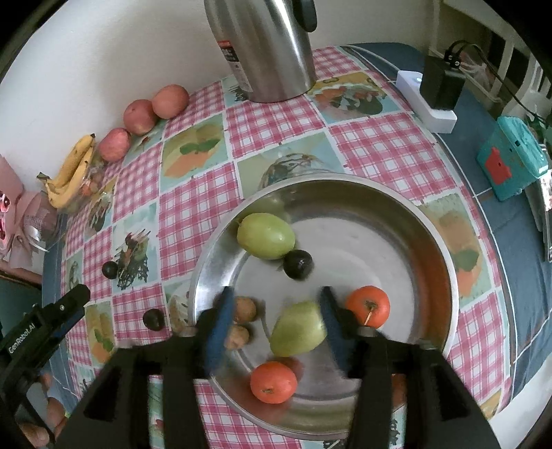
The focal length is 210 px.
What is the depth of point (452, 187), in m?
0.174
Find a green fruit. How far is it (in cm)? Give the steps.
Location: (265, 236)
Opposite edges: (241, 221), (289, 251)
Apparent size = sqrt((289 - 241)^2 + (251 - 221)^2) = 57 px
Actual size ≈ 4.8 cm
Distance = focal length * actual size / apparent size = 210 * 4.8 / 57 = 17.7 cm
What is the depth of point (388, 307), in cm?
14.3
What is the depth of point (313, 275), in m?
0.192
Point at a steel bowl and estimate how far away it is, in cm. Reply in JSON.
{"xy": [363, 234], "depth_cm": 18.7}
